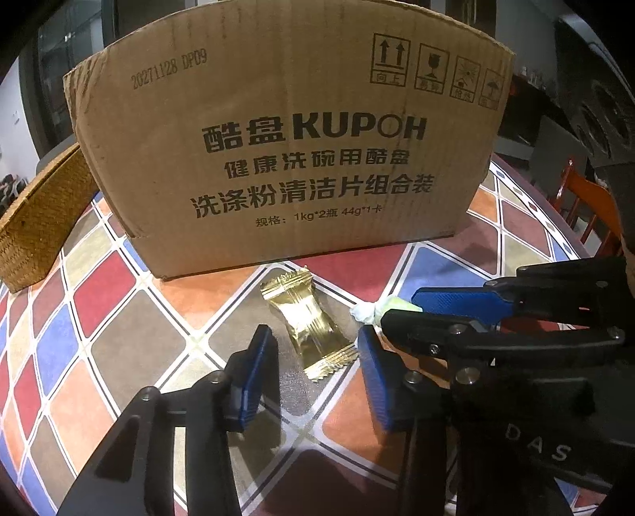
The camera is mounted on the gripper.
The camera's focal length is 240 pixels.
Q: Depth to the spot at pixel (457, 145), please. I need it in inches.
A: 4.2 inches
Q: Depth to the spot at pixel (152, 368), please. I need it in inches.
A: 4.4 inches
Q: Depth to the spot at pixel (440, 77), please. I need it in inches.
A: 2.9 inches
Q: Depth to the spot at pixel (405, 259), please. I need it in inches.
A: 6.4 inches
Q: Depth to the spot at pixel (516, 354), please. I need it in inches.
A: 2.0 inches
Q: Depth to the spot at pixel (348, 162), please. I need it in inches.
A: 4.3 inches
